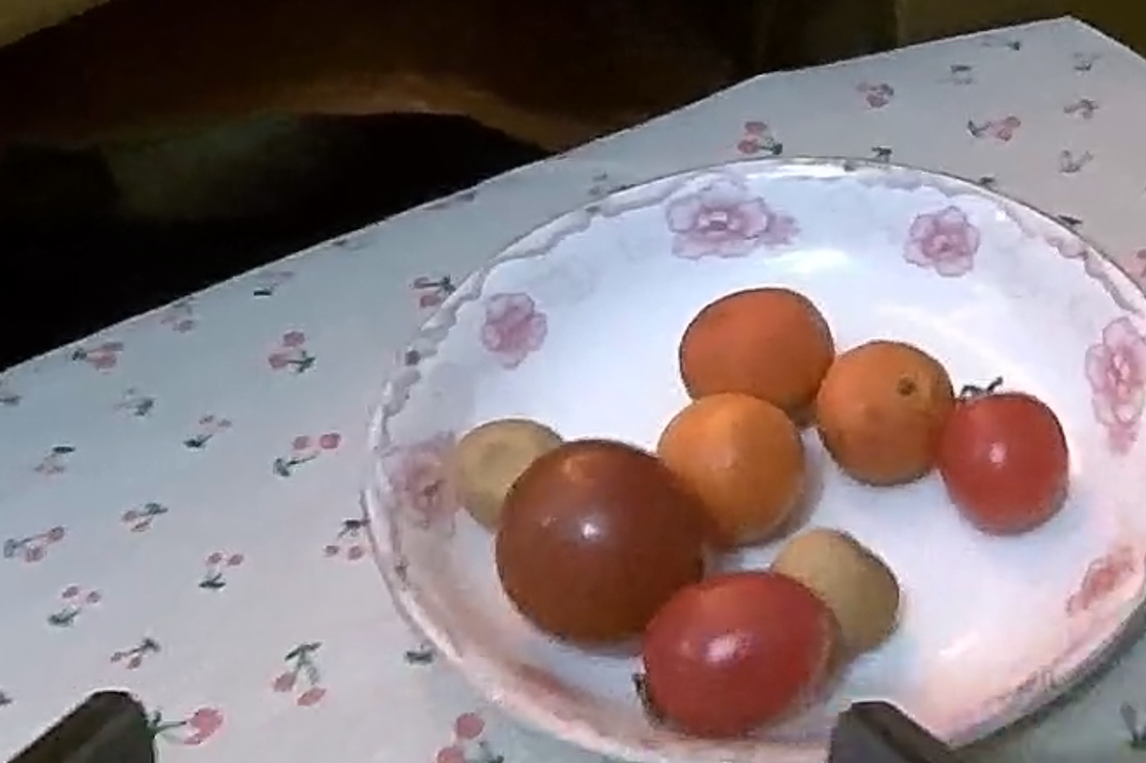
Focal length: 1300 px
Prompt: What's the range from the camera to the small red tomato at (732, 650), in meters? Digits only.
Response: 0.223

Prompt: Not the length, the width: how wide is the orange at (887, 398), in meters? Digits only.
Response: 0.027

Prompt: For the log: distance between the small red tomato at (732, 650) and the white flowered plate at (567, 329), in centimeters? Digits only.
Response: 12.1

